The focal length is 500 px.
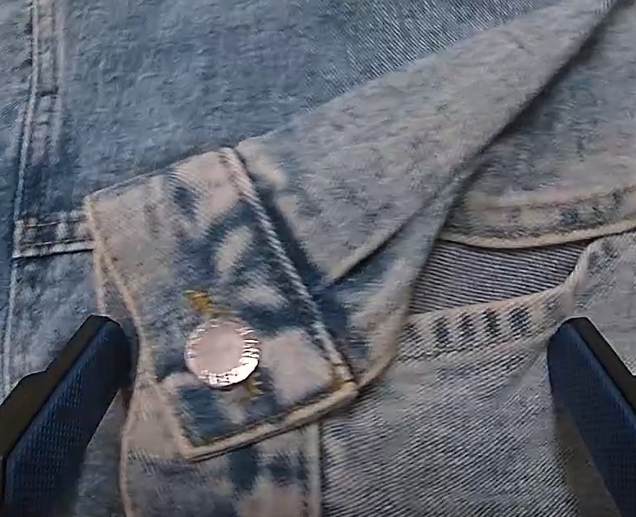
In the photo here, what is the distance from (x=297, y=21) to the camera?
0.109 metres

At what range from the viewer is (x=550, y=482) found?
75mm

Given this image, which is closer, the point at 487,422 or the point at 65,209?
the point at 487,422

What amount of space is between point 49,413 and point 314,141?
7.3 centimetres

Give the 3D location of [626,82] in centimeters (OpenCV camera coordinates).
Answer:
(7.0, -3.7, 9.3)

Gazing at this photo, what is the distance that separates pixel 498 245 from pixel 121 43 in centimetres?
10.4

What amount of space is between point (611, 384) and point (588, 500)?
0.023 meters

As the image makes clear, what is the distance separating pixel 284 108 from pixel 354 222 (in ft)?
0.101

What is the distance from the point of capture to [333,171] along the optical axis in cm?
9.3

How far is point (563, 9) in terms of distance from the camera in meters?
0.096

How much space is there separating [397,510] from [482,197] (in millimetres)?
62

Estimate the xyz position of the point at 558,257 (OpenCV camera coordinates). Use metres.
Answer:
(0.046, 0.001, 0.089)

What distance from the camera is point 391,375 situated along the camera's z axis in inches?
3.52

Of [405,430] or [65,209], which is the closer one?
[405,430]

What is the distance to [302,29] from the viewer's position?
0.109 m

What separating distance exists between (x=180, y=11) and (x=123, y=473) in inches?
4.36

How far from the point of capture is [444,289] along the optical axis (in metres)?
0.092

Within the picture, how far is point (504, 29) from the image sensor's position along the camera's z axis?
99 millimetres

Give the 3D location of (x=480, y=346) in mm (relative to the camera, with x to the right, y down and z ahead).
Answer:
(30, 17, 89)

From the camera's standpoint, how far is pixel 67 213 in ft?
0.347
